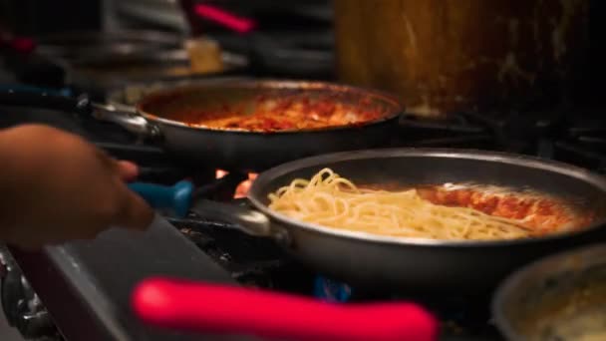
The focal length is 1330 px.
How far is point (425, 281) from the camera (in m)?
0.91
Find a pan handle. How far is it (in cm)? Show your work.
Pixel: (206, 208)
Opposite edges: (129, 184), (286, 234)
Size in the image = sqrt((286 - 129)^2 + (234 - 184)^2) = 165 px
Actual size ≈ 12.5 cm
Depth = focal length * actual size / size in the image = 1330 * 12.5 / 165 = 100.8 cm
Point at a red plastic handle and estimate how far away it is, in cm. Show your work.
Pixel: (224, 18)
Opposite edges: (194, 7), (253, 28)
Size in the image = sqrt((253 - 194)^2 + (28 - 7)^2) = 63 px
Actual size ≈ 8.9 cm
Depth = focal length * actual size / size in the image = 1330 * 8.9 / 63 = 187.9 cm
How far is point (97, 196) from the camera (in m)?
0.91
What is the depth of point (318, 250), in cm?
93.3
